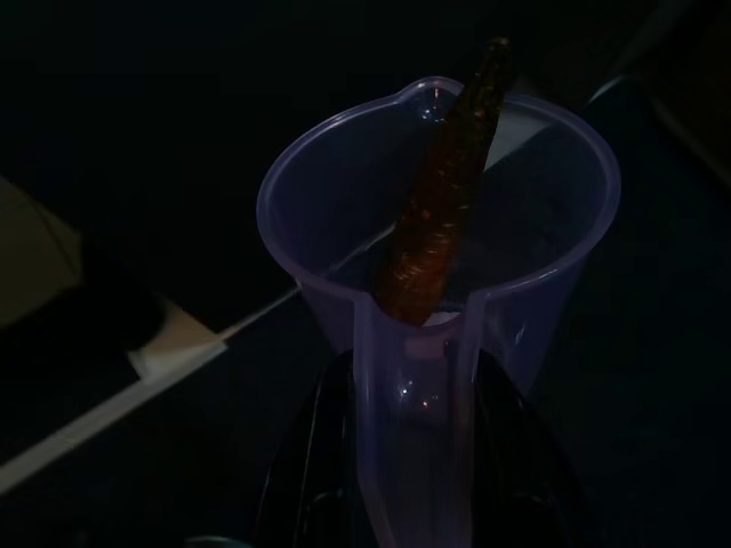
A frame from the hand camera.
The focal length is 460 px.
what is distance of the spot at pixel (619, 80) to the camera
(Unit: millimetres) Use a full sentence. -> Along the camera's viewing axis, the spot at pixel (619, 80) is 840 millimetres out.
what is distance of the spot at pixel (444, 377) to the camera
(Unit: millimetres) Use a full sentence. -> Along the camera's viewing axis, the spot at pixel (444, 377) is 98 millimetres out.
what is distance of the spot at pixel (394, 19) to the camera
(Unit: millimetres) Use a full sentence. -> Along the camera's viewing axis, the spot at pixel (394, 19) is 306 millimetres out.
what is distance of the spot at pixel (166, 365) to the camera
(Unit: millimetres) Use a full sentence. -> Along the camera's viewing axis, the spot at pixel (166, 365) is 631 millimetres out.
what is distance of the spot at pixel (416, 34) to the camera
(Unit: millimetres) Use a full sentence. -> Along the camera's viewing axis, the spot at pixel (416, 34) is 332 millimetres out.
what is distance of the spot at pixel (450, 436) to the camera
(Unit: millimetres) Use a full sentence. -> Along the camera's viewing axis, the spot at pixel (450, 436) is 94 millimetres out.
